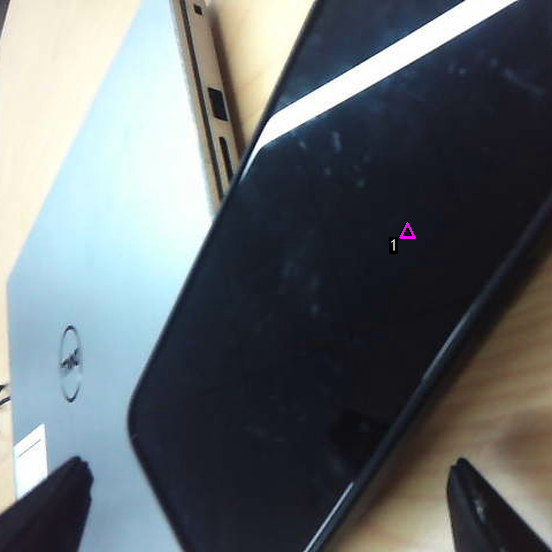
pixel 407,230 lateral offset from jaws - Right by 2.6 centimeters
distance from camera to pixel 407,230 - 10.6 centimeters
